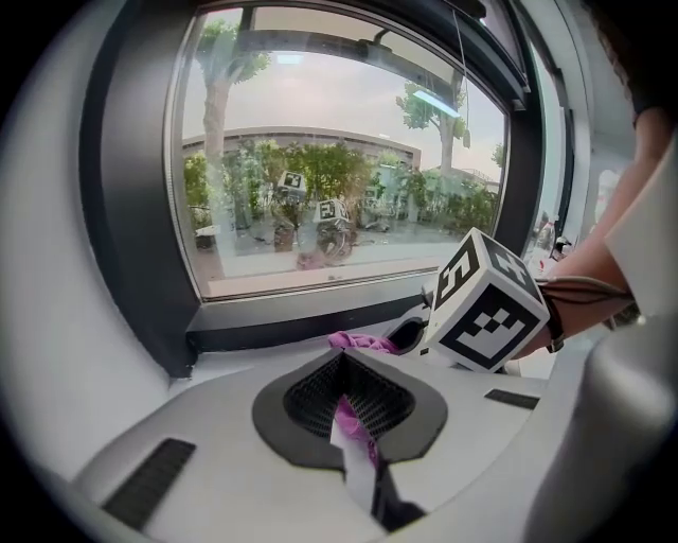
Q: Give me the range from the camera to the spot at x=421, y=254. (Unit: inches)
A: Around 15.7 in.
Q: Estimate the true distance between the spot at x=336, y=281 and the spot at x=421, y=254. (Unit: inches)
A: Around 9.5 in.
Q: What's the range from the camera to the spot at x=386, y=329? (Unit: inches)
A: Around 11.5 in.
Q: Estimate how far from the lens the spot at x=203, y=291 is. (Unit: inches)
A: Around 9.9 in.
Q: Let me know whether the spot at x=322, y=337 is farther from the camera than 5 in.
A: Yes.
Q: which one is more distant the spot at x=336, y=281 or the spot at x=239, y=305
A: The spot at x=336, y=281.
